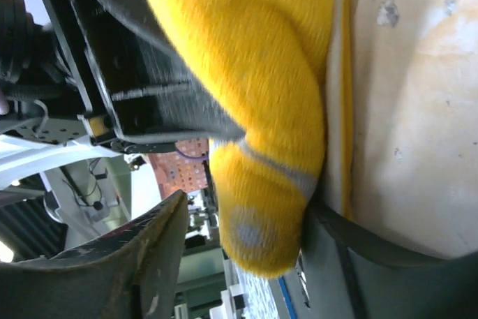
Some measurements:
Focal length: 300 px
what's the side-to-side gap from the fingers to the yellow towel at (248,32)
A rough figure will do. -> 3 mm to the right
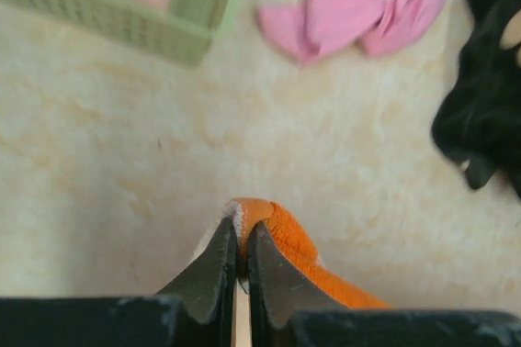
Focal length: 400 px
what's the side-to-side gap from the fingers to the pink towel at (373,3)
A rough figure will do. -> 144 mm to the right
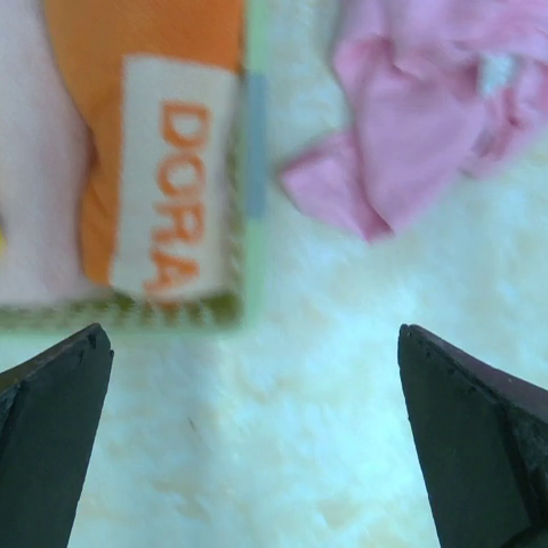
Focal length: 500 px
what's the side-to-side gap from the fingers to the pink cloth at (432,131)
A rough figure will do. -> 114 mm to the right
